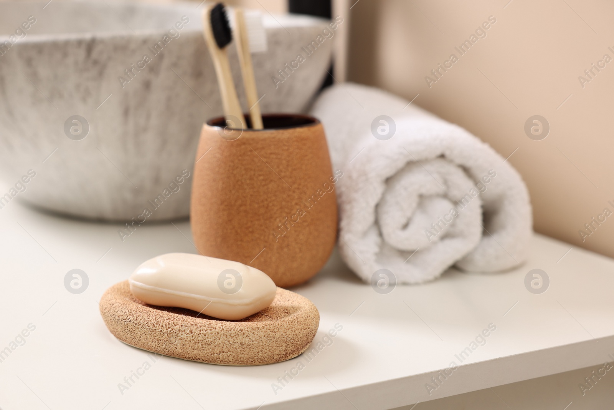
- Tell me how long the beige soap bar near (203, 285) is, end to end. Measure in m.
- Approx. 0.082 m
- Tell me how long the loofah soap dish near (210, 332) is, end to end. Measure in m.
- Approx. 0.114 m
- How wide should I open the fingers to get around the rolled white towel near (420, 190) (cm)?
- Approx. 12.1 cm
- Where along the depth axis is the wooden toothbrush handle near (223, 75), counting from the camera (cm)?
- Approx. 52.8 cm
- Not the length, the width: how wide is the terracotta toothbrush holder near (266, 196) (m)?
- Approx. 0.100 m
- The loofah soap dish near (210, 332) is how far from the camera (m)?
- Approx. 0.400 m
